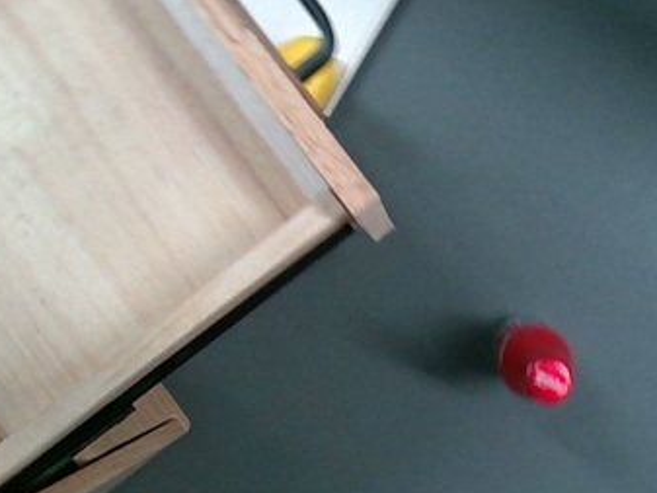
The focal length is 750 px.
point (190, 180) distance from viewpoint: 43.4 cm.
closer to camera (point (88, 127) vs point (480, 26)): Point (88, 127).
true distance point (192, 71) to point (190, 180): 6.0 cm.
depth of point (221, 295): 36.3 cm.
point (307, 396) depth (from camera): 64.0 cm.
